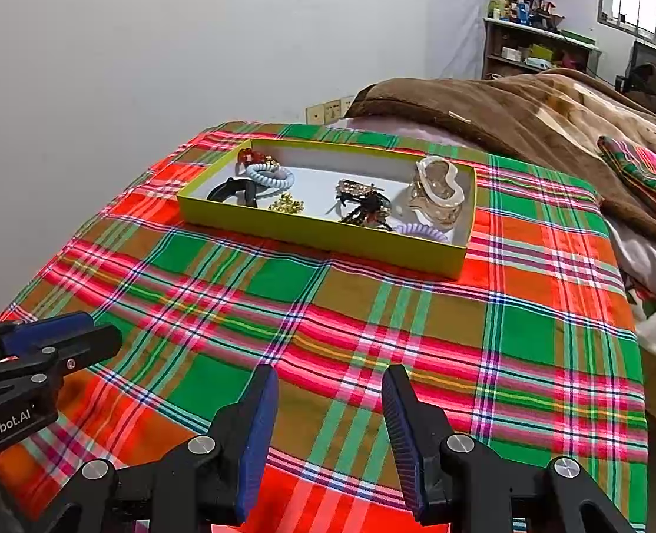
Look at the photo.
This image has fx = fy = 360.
The depth at the surface at [571, 388] is 195 mm.
The depth at the surface at [592, 281] is 263 mm.
The depth at the surface at [129, 89] is 783 mm.
The depth at the surface at [55, 169] is 724 mm.
The depth at the surface at [256, 212] is 306 mm.
